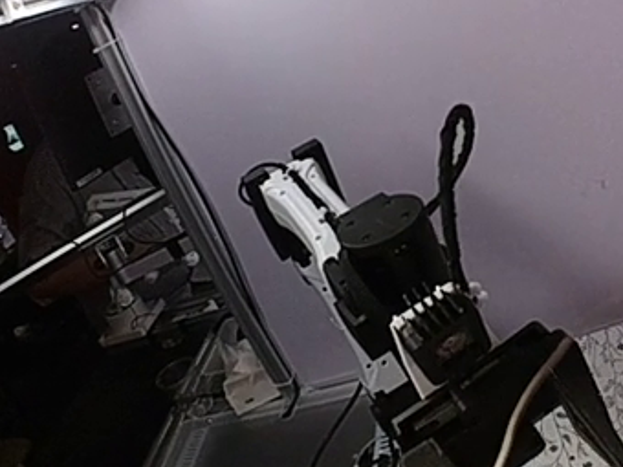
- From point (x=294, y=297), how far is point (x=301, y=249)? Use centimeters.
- Around 34.3 cm.
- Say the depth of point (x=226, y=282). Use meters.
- Around 0.986 m.
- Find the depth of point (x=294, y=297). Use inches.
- Around 39.5 in.
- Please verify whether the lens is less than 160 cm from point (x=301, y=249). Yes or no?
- Yes.
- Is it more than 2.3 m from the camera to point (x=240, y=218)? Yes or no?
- No.
